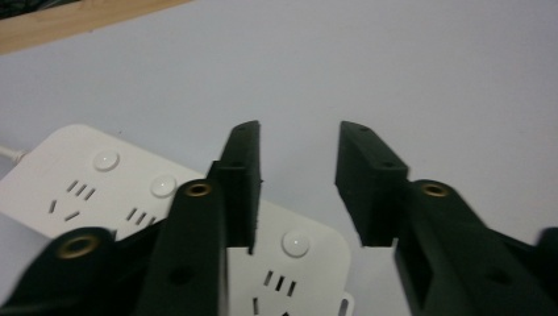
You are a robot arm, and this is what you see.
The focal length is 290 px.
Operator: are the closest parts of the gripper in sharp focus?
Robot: No, they're blurry.
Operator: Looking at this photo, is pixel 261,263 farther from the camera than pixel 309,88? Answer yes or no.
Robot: no
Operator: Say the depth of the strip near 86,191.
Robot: roughly 6.5 in
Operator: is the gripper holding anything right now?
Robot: No, its jaws are open and empty.
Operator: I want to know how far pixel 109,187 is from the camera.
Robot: roughly 6.6 in
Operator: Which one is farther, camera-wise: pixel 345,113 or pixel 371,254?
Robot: pixel 345,113
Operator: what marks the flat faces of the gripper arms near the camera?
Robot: Each arm has a round brass-coloured ring set into its dark surface.
